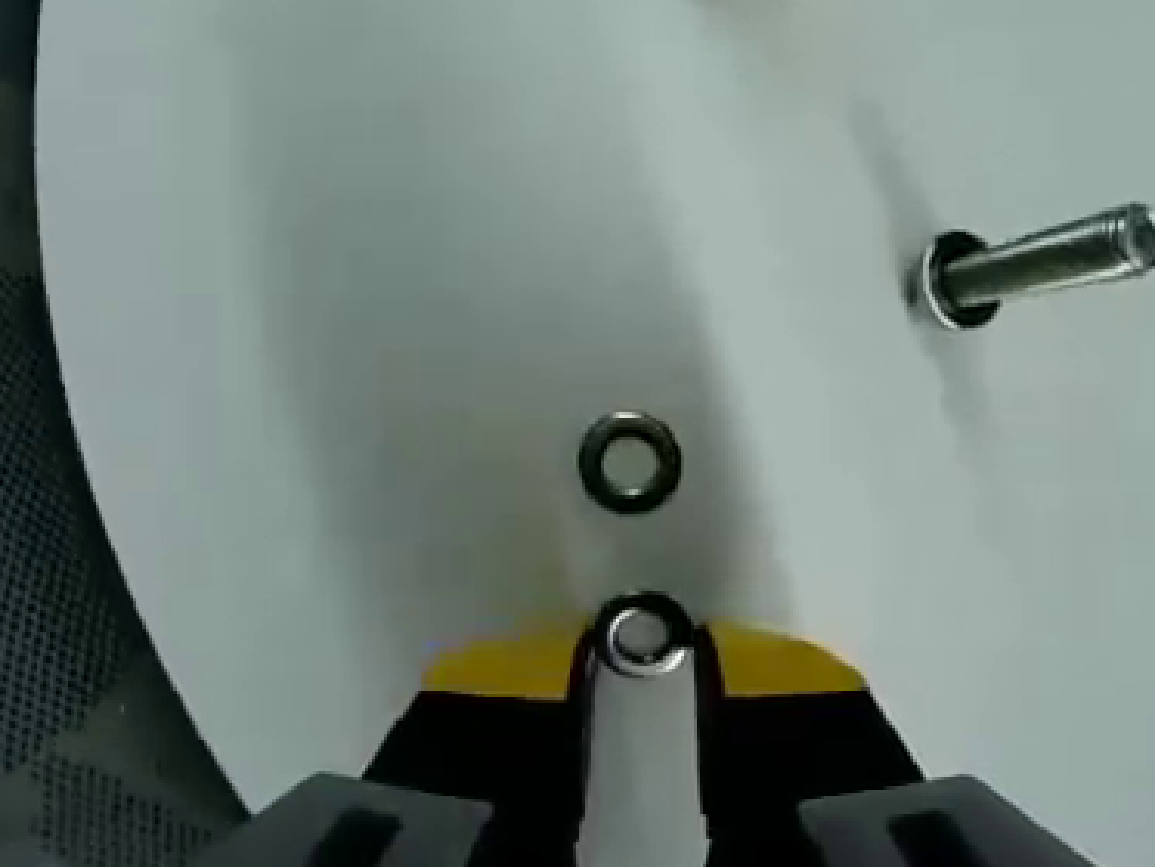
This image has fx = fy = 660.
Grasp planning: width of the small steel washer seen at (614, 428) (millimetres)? 19 mm
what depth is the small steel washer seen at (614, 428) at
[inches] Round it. 5 in
